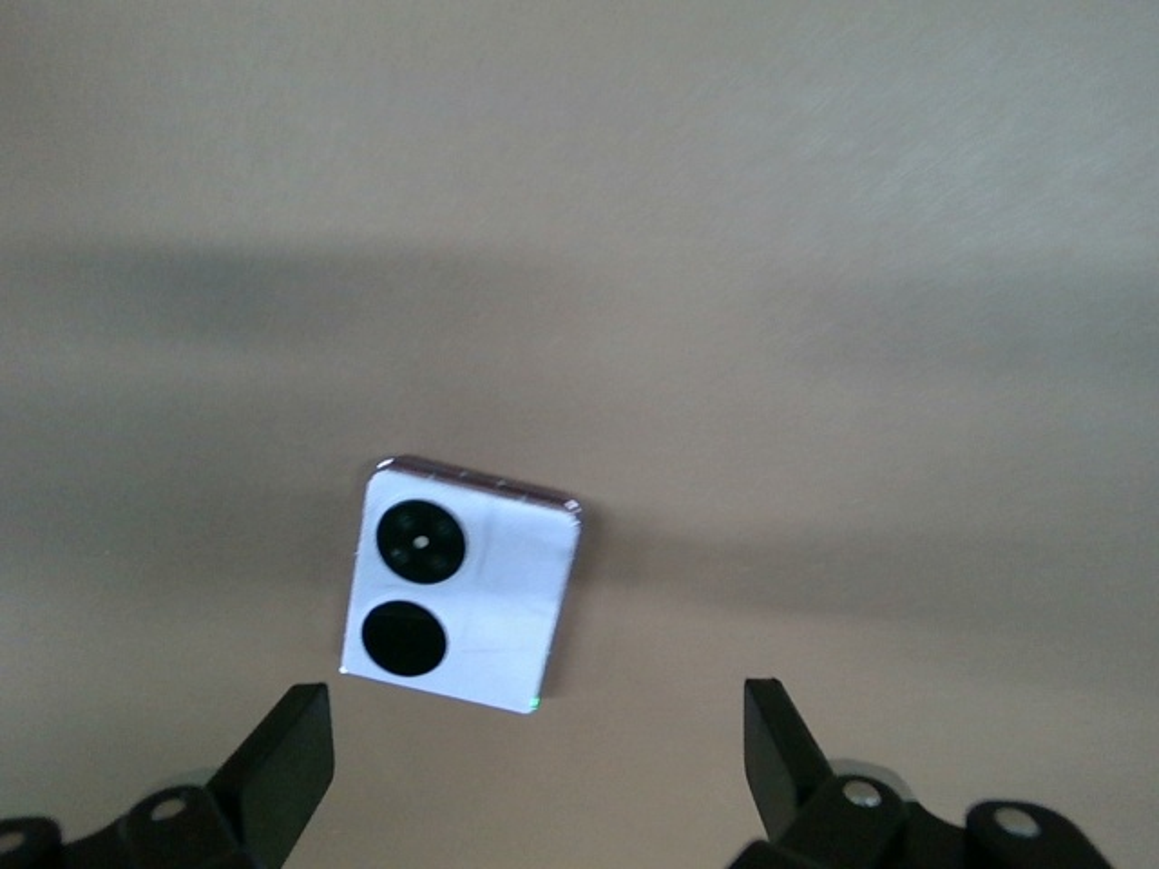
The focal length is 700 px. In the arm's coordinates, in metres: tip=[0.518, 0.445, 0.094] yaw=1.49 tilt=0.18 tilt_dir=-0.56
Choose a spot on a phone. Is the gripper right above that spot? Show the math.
Phone: at (464, 609)
Spot straight below the gripper: (567, 552)
Error right in the picture ≈ -0.036 m
Error up in the picture ≈ -0.022 m
Picture right, in the arm's axes = (cos(yaw), sin(yaw)) = (cos(1.49), sin(1.49)) = (0.081, 0.997)
Picture up, in the arm's axes = (-sin(yaw), cos(yaw)) = (-0.997, 0.081)
Move = error right × picture right + error up × picture up = -0.036 × (0.081, 0.997) + (-0.022) × (-0.997, 0.081) = (0.019, -0.038) m
Target = tip + move = (0.518, 0.445) + (0.019, -0.038) = (0.537, 0.407) m
Distance to move = √(0.019² + (-0.038)²) = 0.042 m
Lined up (within 0.02 m)? 0.042 ≥ 0.02, so no
